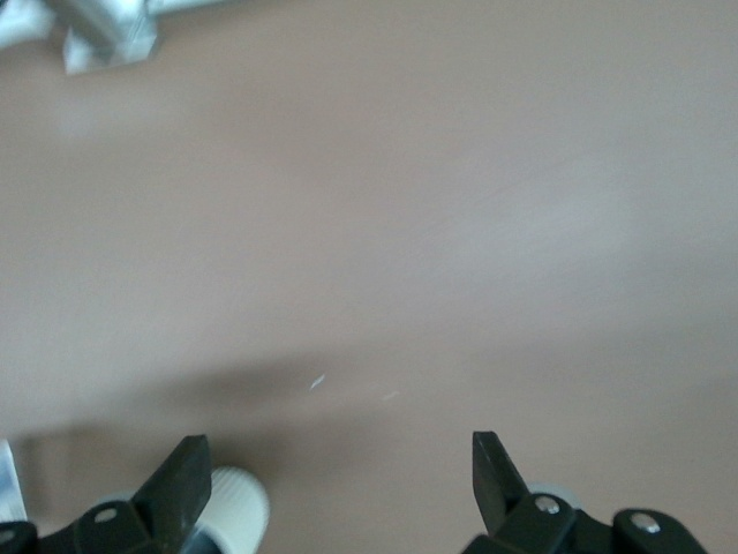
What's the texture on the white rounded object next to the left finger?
Fine ridges
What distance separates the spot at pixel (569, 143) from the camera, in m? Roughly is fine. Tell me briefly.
0.39 metres.
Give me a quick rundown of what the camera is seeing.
The view is mostly a plain, slightly shiny beige-grey surface with soft shadows at lower left. Black gripper parts come in from the bottom, with a white rounded object by the left one. A blurry silvery metal structure shows in the top left corner.
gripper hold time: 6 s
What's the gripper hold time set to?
6 s
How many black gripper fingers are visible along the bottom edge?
Two black gripper fingers are visible.
